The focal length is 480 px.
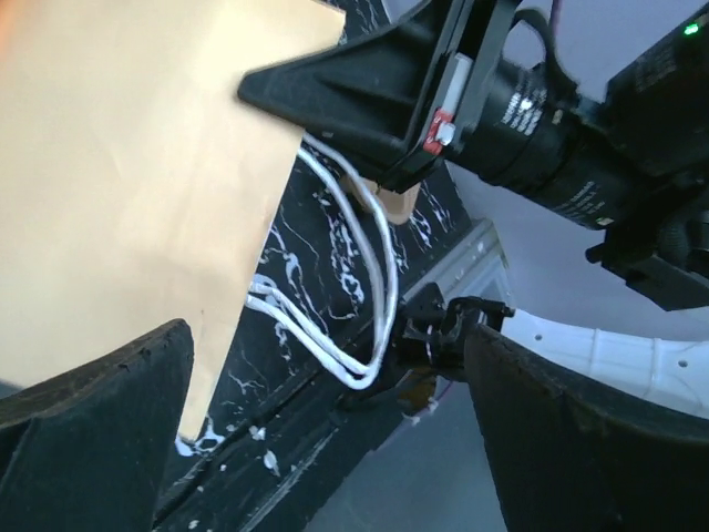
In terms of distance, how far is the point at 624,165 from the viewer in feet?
0.799

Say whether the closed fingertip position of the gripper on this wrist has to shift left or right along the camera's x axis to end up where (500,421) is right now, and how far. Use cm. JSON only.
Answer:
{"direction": "right", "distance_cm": 4.4}

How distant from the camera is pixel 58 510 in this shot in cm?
7.4

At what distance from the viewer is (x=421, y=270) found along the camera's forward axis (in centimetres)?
66.8

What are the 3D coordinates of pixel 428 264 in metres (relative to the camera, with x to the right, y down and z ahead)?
(0.102, -0.002, 0.678)

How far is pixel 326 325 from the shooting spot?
1.759ft

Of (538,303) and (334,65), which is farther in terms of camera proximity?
(538,303)

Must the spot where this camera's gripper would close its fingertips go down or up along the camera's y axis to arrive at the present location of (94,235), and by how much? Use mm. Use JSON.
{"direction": "up", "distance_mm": 32}

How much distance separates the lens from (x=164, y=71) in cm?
20.5

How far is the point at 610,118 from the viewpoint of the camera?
0.226 meters

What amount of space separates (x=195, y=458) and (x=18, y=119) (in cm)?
32.5

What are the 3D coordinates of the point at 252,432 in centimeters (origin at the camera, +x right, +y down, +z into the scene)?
(-10.1, 16.3, 46.2)

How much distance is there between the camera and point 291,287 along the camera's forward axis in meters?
0.507

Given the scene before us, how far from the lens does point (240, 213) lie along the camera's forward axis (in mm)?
213

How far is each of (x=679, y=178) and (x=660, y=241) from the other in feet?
0.106

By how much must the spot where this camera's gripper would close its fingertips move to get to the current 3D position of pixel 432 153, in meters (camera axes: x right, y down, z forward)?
(0.042, -0.068, 0.060)

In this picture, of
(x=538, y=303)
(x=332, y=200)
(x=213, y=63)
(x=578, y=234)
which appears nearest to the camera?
(x=213, y=63)

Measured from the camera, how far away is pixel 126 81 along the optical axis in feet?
0.659

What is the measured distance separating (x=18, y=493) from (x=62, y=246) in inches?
5.87

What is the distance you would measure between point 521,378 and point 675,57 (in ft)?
0.551

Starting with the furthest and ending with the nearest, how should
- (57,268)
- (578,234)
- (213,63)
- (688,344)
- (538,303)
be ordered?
1. (538,303)
2. (578,234)
3. (688,344)
4. (213,63)
5. (57,268)

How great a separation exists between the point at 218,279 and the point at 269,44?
0.364ft

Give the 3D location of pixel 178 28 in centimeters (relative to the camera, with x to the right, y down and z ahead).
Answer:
(-7.8, -10.5, 20.9)

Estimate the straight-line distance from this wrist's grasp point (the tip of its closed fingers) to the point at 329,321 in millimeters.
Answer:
392

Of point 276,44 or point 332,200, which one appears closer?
point 276,44

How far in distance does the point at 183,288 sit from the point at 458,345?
0.367m
